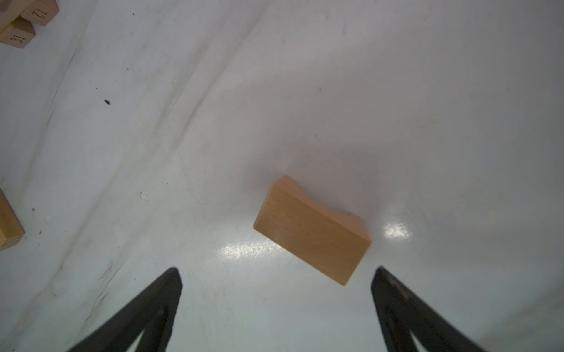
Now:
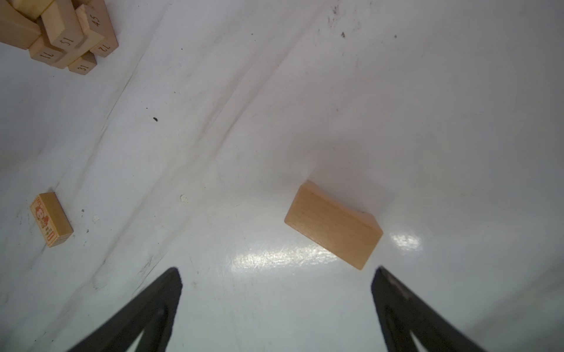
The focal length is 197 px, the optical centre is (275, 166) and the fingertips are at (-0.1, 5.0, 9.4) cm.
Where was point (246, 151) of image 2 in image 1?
[213, 140]
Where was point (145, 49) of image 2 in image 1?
[90, 15]
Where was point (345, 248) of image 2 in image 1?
[326, 260]
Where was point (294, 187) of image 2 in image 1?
[267, 184]
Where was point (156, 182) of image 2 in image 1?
[112, 177]
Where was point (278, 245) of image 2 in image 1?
[252, 251]
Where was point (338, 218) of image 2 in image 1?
[317, 225]
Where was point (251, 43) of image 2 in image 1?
[213, 8]
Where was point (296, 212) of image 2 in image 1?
[267, 215]
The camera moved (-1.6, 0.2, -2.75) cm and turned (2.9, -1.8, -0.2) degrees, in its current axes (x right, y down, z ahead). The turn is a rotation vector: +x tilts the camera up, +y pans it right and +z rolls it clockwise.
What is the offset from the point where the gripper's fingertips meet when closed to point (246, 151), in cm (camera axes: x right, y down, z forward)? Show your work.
In image 1: (213, 140)
Lens distortion: small
Without the rotation = (213, 140) rotated by (-2.9, 1.8, 0.2) degrees = (220, 150)
Parallax in x = 220 - 246 = -26 px
Pixels from centre = 220 - 275 = -55 px
Depth = (focal length · move right - pixels from centre · move ahead) / parallax = (197 · (-1.6) - (-55) · (-2.75)) / (-26) = (-315.2 - 151.25) / (-26) = -466.45 / (-26) = 17.9 cm
Right of the camera = (x - centre x) · depth / focal length = (246 - 275) · 17.9 / 197 = -2.6 cm
Down from the camera = (y - centre y) · depth / focal length = (151 - 166) · 17.9 / 197 = -1.4 cm
Offset = (right, down, depth) - fingertips = (-2.6, -1.4, 17.9) - (-0.1, 5.0, 9.4) = (-2.5, -6.4, 8.5) cm
Between the fingers? no
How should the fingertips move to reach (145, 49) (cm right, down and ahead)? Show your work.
In image 1: (90, 15)
Lens distortion: small
Without the rotation = (90, 15) rotated by (-2.9, 1.8, 0.2) degrees = (108, 33)
Parallax in x = 108 - 145 = -37 px
Pixels from centre = 108 - 275 = -167 px
Depth = (focal length · move right - pixels from centre · move ahead) / parallax = (197 · (-1.6) - (-167) · (-2.75)) / (-37) = (-315.2 - 459.25) / (-37) = -774.45 / (-37) = 20.9 cm
Right of the camera ≈ -13.8 cm
Down from the camera ≈ -11.6 cm
Offset = (right, down, depth) - fingertips = (-13.8, -11.6, 20.9) - (-0.1, 5.0, 9.4) = (-13.7, -16.6, 11.5) cm
Between the fingers? no
